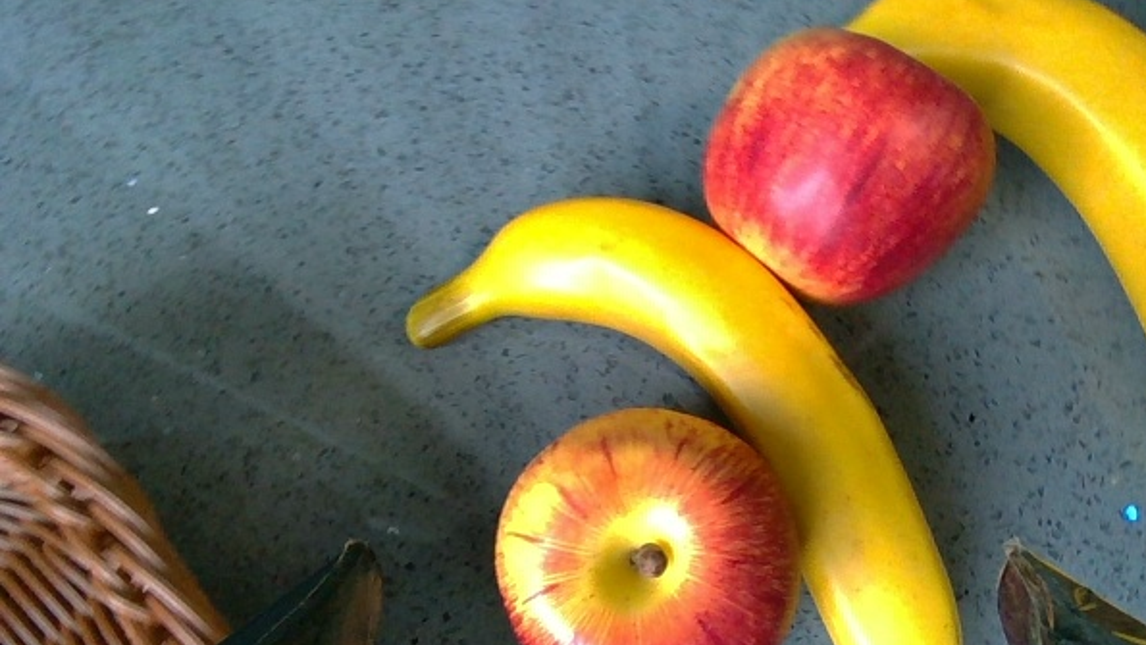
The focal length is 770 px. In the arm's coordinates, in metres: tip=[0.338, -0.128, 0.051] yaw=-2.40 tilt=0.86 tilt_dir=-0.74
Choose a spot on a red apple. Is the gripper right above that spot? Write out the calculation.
Red apple: at (648, 570)
Where the gripper would land: (684, 612)
Gap right in the picture ≈ -0.008 m
Gap up in the picture ≈ 0.009 m
Picture right, in the arm's axes = (cos(yaw), sin(yaw)) = (cos(-2.40), sin(-2.40)) = (-0.737, -0.675)
Picture up, in the arm's axes = (-sin(yaw), cos(yaw)) = (0.675, -0.737)
Move = gap right · picture right + gap up · picture up = -0.008 · (-0.737, -0.675) + 0.009 · (0.675, -0.737) = (0.012, -0.001) m
Goal = tip + move = (0.338, -0.128) + (0.012, -0.001) = (0.350, -0.129) m
Distance to move = √(0.012² + (-0.001)²) = 0.012 m
Lined up (within 0.02 m)? 0.012 < 0.02, so yes
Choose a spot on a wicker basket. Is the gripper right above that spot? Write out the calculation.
Wicker basket: at (74, 640)
Where the gripper would land: (684, 612)
Gap right in the picture ≈ -0.177 m
Gap up in the picture ≈ -0.006 m
Picture right, in the arm's axes = (cos(yaw), sin(yaw)) = (cos(-2.40), sin(-2.40)) = (-0.737, -0.675)
Picture up, in the arm's axes = (-sin(yaw), cos(yaw)) = (0.675, -0.737)
Move = gap right · picture right + gap up · picture up = -0.177 · (-0.737, -0.675) + (-0.006) · (0.675, -0.737) = (0.126, 0.124) m
Goal = tip + move = (0.338, -0.128) + (0.126, 0.124) = (0.464, -0.004) m
Distance to move = √(0.126² + 0.124²) = 0.177 m
Lined up (within 0.02 m)? 0.177 ≥ 0.02, so no
